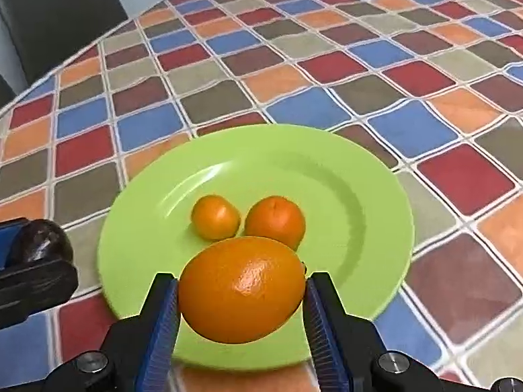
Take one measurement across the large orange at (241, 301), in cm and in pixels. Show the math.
True size ≈ 3.1 cm
Endpoints: (241, 237), (241, 343)
Apparent size = 343 - 237 = 106 px
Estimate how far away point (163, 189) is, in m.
0.323
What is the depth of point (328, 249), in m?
0.268
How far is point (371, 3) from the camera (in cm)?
64.1
